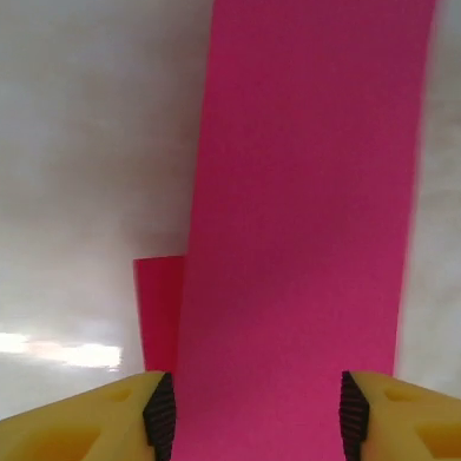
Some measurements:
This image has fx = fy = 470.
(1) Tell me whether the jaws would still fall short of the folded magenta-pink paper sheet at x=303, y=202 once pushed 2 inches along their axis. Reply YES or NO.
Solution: YES
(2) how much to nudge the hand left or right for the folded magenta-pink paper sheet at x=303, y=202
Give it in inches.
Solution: For the folded magenta-pink paper sheet at x=303, y=202: 0.6 inches to the right.
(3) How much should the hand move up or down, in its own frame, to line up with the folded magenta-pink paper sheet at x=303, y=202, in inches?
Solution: Around 0.4 inches up, I think.
